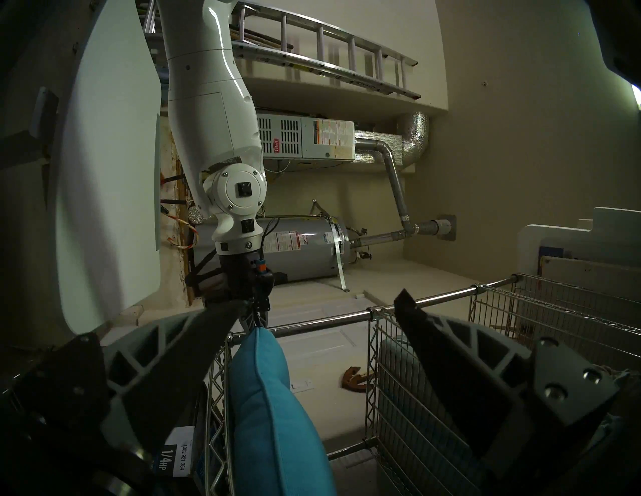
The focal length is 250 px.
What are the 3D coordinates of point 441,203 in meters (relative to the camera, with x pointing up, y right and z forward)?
(0.437, 1.404, 2.639)

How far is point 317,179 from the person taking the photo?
109.33 inches

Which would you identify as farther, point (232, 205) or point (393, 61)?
point (393, 61)

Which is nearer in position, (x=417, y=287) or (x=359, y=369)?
(x=359, y=369)

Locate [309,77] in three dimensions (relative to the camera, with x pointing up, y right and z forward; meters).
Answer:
(1.352, -0.053, 1.884)

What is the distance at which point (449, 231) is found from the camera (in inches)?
100.68

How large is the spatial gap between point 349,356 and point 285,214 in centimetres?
180.0

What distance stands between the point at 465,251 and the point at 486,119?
50.96 inches

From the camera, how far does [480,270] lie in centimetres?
222.8

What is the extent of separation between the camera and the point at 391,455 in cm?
55.5

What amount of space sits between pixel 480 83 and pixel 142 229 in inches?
112.48

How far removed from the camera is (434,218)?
2742 mm

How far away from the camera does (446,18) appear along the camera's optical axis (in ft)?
7.032

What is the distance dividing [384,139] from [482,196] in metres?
1.098

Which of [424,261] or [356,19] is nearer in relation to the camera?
[356,19]

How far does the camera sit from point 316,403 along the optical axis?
90.5cm

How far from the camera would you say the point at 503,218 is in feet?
6.506
